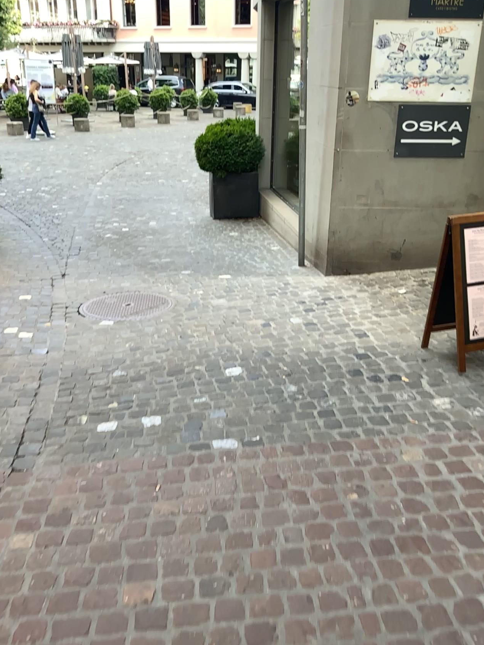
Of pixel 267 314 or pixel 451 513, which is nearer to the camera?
pixel 451 513

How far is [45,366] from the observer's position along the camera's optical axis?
363 centimetres

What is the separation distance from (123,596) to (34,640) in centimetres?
28

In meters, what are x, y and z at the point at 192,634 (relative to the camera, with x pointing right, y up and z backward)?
(-0.14, -0.90, -1.78)

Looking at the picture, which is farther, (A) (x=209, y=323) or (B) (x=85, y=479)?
(A) (x=209, y=323)

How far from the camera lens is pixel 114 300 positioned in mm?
4772

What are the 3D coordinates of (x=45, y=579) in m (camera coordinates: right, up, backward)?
(-0.64, -0.84, -2.02)

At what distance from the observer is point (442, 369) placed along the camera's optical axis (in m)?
3.43

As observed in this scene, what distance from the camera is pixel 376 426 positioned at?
2.86 metres

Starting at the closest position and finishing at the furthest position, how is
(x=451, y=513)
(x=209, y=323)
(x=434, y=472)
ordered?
1. (x=451, y=513)
2. (x=434, y=472)
3. (x=209, y=323)

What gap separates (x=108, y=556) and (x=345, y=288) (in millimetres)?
3213

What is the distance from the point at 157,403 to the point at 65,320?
1.52 metres

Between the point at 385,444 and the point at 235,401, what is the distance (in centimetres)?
82

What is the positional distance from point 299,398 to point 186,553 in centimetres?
123

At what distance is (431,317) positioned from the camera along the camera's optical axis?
3.61 metres

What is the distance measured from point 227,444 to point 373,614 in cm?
111

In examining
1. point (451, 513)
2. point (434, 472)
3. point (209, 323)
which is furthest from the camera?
point (209, 323)

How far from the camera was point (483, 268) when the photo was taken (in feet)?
11.1

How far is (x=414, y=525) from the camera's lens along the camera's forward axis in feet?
7.20

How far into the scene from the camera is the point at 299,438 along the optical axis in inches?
110

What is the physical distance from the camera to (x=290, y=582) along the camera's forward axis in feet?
6.42

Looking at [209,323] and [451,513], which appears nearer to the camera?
[451,513]

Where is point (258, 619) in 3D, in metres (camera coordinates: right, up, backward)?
(0.05, -0.88, -1.82)
